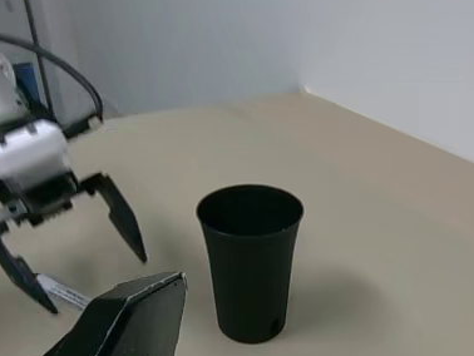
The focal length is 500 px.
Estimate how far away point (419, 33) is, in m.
0.75
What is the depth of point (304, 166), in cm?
69.7
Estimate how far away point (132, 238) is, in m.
0.42
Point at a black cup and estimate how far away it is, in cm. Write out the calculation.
Position in the image: (243, 213)
Edges: (229, 336), (254, 184)
Span in pixels = √((254 − 229)² + (336 − 184)²) = 154 px
Real span ≈ 12.8 cm
Depth = focal length × real span / span in pixels = 500 × 12.8 / 154 = 41.6 cm
